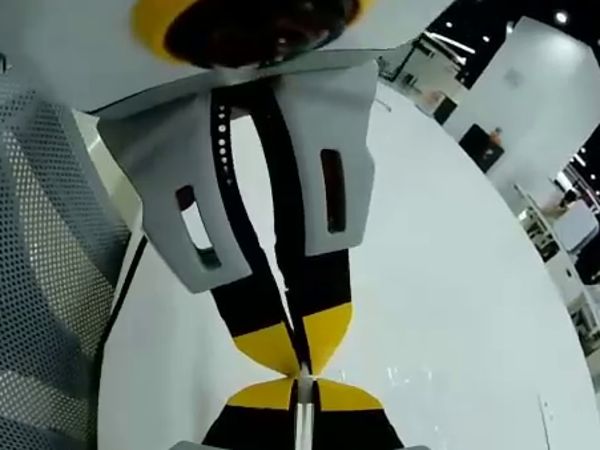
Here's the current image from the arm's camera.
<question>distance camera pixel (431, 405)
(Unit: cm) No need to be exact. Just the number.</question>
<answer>21</answer>
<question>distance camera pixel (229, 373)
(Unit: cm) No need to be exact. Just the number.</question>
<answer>17</answer>
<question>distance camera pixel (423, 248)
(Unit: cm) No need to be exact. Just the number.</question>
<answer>40</answer>
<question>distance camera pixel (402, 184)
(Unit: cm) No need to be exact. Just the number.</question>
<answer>52</answer>
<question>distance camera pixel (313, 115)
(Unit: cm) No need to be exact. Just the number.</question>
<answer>7</answer>
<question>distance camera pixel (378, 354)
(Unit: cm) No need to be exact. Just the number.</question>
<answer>23</answer>
